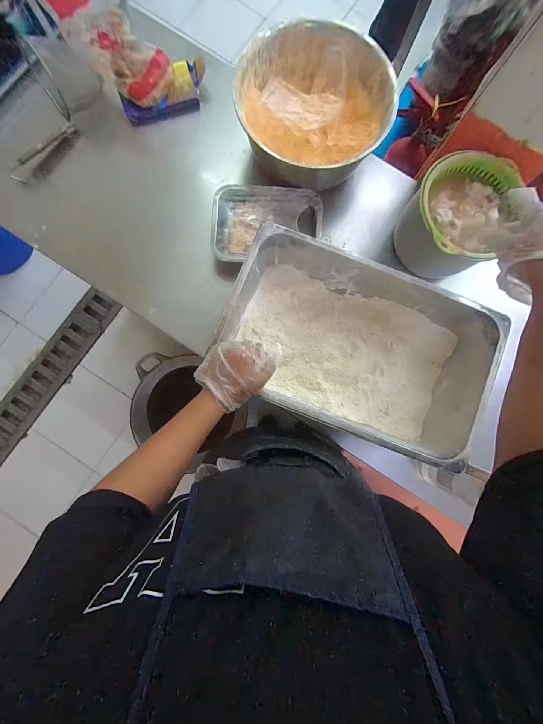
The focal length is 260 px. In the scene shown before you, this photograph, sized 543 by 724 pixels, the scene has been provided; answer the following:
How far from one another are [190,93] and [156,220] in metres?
0.439

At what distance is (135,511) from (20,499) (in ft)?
5.480

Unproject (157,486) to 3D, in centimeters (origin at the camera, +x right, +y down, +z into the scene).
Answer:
(-15.8, 17.3, 36.4)

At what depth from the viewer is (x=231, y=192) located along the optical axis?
62.2 cm

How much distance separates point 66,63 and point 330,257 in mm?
782

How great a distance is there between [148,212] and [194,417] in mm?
922

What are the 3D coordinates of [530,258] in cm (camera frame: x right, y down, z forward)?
(33.0, -13.3, 33.5)

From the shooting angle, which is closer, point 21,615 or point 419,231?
point 21,615

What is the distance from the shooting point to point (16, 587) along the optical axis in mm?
247

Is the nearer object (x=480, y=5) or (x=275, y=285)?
(x=275, y=285)

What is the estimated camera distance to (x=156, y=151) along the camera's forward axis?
84.5cm

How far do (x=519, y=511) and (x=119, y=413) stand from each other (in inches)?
71.73

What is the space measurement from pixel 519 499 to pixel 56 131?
1.218 metres

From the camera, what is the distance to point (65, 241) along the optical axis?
2.966 ft

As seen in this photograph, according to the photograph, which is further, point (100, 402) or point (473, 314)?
point (100, 402)

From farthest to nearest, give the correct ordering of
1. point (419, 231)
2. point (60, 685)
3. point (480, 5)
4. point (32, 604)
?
point (480, 5) > point (419, 231) > point (32, 604) > point (60, 685)

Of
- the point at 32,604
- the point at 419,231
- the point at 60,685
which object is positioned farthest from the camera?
the point at 419,231

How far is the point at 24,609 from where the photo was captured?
0.231m

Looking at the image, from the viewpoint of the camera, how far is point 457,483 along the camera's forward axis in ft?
1.645

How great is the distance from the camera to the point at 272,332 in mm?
634

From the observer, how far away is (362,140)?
0.637 m

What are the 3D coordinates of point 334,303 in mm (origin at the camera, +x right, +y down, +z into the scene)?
(154, -144, 641)

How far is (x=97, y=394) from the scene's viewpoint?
153.8cm
